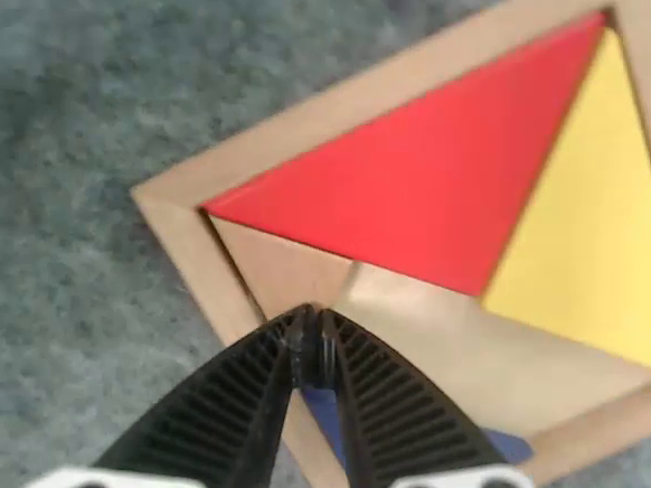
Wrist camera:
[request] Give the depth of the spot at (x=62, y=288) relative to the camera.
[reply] 12.4 cm
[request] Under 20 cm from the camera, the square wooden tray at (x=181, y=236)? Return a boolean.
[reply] true
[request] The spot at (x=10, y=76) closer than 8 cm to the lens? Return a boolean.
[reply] false
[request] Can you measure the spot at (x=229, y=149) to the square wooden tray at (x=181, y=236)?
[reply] 2.3 cm
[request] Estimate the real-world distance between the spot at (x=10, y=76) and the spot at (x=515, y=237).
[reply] 11.9 cm
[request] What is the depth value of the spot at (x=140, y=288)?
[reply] 12.5 cm
